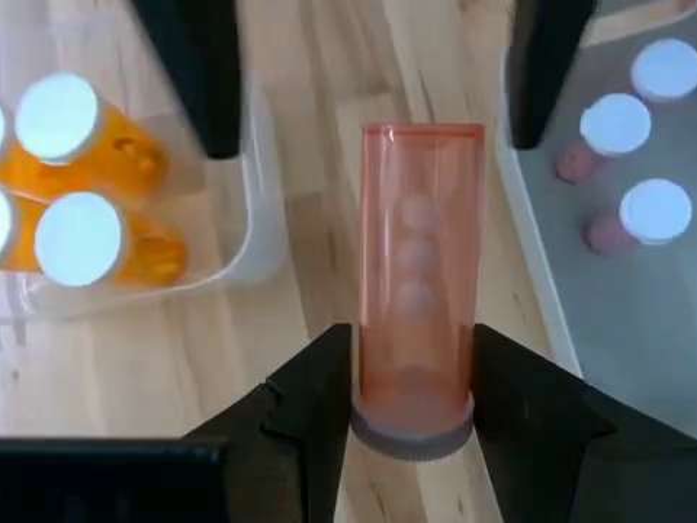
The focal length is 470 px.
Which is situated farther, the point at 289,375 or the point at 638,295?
the point at 638,295

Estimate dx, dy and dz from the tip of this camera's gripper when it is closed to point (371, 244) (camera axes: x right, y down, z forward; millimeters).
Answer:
(-12, -23, -17)

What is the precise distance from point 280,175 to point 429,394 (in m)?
0.22

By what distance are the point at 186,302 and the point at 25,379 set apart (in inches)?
4.45

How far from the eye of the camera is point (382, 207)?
8.8 cm

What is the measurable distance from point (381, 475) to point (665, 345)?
0.534ft

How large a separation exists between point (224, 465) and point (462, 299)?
0.204 feet

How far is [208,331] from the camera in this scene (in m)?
0.28

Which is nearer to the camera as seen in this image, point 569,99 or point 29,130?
point 29,130

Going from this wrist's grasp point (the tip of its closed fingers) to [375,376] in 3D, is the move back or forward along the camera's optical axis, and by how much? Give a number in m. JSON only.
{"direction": "back", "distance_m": 0.020}

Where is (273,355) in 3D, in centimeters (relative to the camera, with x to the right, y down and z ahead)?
(-4.2, 5.3, 26.8)

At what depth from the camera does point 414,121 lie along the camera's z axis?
0.893 feet

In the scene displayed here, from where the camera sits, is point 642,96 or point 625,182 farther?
point 625,182

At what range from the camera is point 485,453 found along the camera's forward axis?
9.2 centimetres

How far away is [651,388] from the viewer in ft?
0.75

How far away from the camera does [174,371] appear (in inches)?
10.92

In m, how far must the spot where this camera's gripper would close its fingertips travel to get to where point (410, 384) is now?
0.02

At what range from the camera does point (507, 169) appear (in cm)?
25.8

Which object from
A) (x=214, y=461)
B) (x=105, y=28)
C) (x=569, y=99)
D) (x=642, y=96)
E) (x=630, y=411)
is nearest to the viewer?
(x=214, y=461)

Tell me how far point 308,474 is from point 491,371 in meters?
0.04

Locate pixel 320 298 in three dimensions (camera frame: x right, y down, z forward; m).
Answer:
(-0.016, 0.021, 0.268)

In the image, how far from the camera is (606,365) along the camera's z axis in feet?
0.77

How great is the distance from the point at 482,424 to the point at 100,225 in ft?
0.66

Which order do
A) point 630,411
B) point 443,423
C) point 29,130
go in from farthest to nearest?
point 29,130
point 443,423
point 630,411

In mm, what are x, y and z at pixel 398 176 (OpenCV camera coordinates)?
(9, -16, 86)

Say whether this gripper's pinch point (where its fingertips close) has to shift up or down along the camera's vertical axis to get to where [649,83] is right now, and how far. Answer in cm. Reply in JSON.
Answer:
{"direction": "up", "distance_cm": 9.8}

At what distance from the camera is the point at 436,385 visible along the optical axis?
0.281 feet
